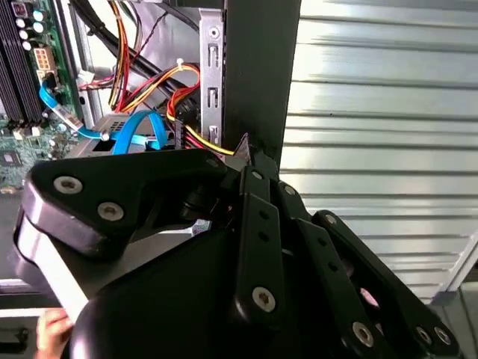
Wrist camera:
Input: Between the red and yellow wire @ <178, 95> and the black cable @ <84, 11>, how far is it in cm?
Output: 10.7
